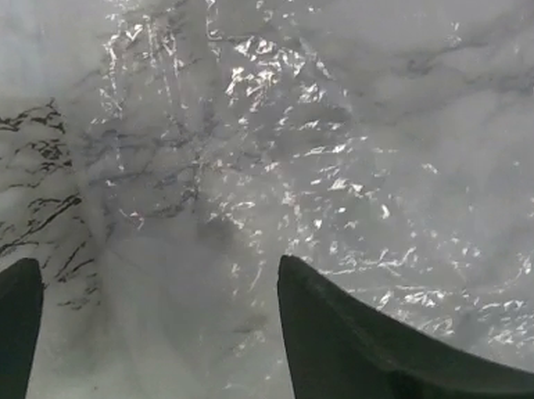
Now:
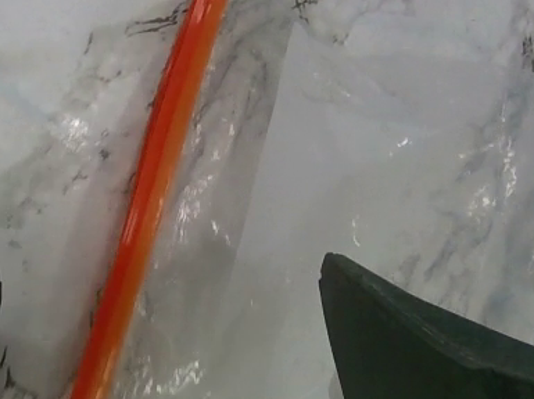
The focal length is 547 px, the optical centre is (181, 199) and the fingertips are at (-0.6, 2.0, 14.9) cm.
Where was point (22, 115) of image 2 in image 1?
out of view
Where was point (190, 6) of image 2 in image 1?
[47, 116]
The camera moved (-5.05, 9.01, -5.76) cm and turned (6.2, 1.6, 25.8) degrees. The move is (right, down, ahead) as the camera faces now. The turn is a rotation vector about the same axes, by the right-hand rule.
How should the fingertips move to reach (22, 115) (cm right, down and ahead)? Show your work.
Match in image 1: out of view, so can't triangulate
Estimated depth ≈ 19.8 cm
Right of the camera = (x - centre x) × depth / focal length = (22 - 181) × 19.8 / 547 = -5.8 cm
Down from the camera = (y - centre y) × depth / focal length = (115 - 199) × 19.8 / 547 = -3.0 cm
From the fingertips = (right, down, depth) - fingertips = (-5.8, -3.0, 19.8) - (-0.6, 2.0, 14.9) = (-5.2, -5.0, 4.9) cm
Between the fingers? no
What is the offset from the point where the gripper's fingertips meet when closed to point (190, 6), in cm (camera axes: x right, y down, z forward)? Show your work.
Match in image 1: (47, 116)
Lens distortion: small
Corrected for the turn = (47, 116) rotated by (-6.2, -1.6, -25.8) degrees = (22, 243)
Parallax in y = 243 - 6 = 237 px
Pixels from centre = 243 - 199 = 44 px
Depth = (focal length × move down - pixels from centre × move ahead) / parallax = (547 × 9.01 - 44 × (-5.76)) / 237 = (4928.47 - (-253.44)) / 237 = 5181.91 / 237 = 21.9 cm
Right of the camera = (x - centre x) × depth / focal length = (190 - 181) × 21.9 / 547 = 0.4 cm
Down from the camera = (y - centre y) × depth / focal length = (6 - 199) × 21.9 / 547 = -7.7 cm
From the fingertips = (right, down, depth) - fingertips = (0.4, -7.7, 21.9) - (-0.6, 2.0, 14.9) = (1.0, -9.7, 7.0) cm
Between the fingers? no
